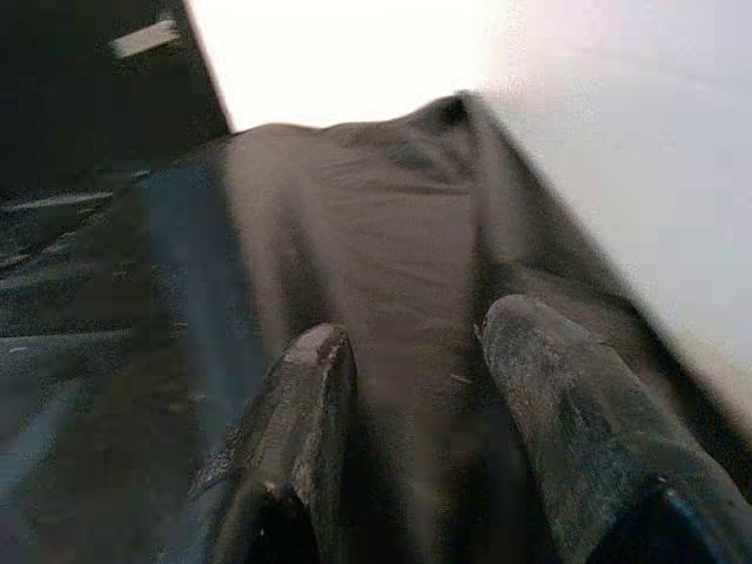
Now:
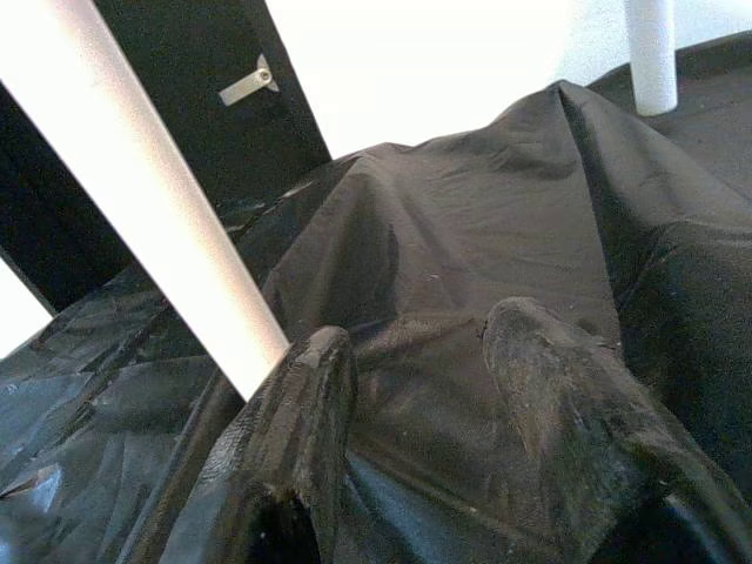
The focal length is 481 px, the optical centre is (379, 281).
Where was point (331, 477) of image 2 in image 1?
on the gripper
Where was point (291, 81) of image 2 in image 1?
[198, 47]
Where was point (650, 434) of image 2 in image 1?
on the gripper
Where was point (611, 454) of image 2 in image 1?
on the gripper
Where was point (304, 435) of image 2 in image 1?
on the gripper
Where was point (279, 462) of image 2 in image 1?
on the gripper
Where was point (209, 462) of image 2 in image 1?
on the gripper
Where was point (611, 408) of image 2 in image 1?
on the gripper
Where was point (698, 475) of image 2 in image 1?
on the gripper
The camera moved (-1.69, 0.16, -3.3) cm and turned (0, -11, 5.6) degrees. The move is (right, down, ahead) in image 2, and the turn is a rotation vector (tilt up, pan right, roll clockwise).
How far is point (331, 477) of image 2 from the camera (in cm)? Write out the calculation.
Match in image 1: it moves with the camera, so can't triangulate
Estimated depth: about 7.6 cm
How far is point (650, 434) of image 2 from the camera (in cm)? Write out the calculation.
Match in image 1: it moves with the camera, so can't triangulate
Estimated depth: about 5.9 cm
